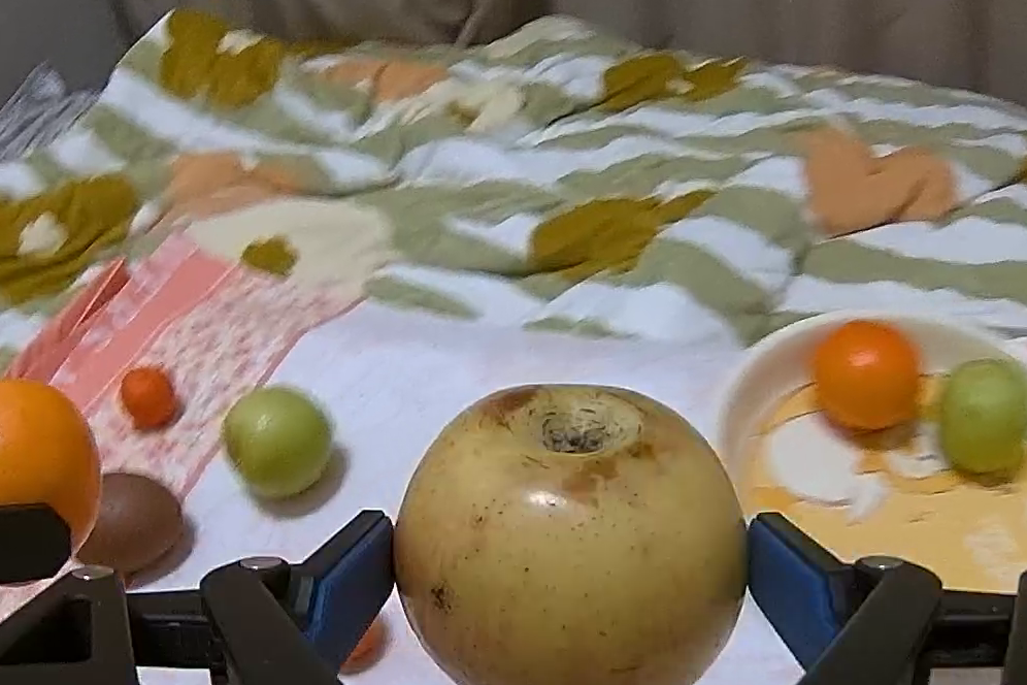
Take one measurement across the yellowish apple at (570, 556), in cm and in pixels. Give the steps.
True size: about 5.9 cm
Edges: (395, 556), (747, 556)
Size in the image = 747 - 395 = 352 px
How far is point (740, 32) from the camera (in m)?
1.36
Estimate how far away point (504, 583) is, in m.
0.11
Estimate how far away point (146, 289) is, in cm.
51.0
